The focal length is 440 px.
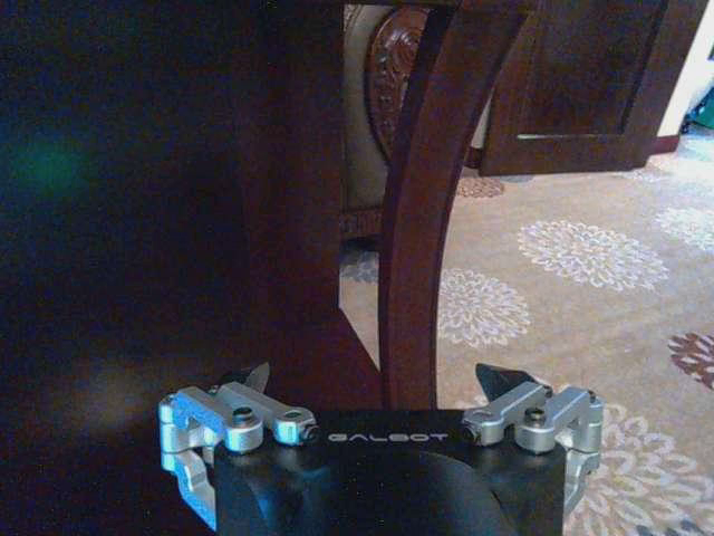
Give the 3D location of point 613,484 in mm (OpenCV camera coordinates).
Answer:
(424, 346, 702)

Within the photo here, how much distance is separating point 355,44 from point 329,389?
72.1 cm

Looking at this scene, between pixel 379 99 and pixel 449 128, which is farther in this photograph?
pixel 379 99

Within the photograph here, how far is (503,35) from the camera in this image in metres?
0.362

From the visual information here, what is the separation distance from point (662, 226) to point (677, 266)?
293 mm

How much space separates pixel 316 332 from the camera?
876 millimetres

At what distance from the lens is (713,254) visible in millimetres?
1354

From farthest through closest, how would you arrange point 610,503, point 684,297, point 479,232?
point 479,232
point 684,297
point 610,503

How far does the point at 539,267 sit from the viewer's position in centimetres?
124.1

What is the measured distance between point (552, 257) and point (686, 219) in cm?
70.9

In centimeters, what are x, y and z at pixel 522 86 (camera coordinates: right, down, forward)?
(68.0, -73.6, 172.6)

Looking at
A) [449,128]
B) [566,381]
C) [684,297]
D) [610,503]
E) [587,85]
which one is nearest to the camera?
[449,128]

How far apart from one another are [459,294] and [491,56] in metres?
0.800

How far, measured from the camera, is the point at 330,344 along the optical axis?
2.788 feet

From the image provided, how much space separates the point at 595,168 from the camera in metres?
1.949

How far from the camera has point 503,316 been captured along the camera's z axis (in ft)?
3.445

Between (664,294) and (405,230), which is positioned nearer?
(405,230)

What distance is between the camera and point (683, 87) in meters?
2.167

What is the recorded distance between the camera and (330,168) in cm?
77.2

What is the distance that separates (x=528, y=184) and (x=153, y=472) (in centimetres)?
166.0

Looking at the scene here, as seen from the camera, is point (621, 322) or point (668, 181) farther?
point (668, 181)

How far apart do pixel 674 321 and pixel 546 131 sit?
104.1 cm

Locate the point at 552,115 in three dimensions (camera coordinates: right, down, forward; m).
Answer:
(0.838, -0.650, 1.809)
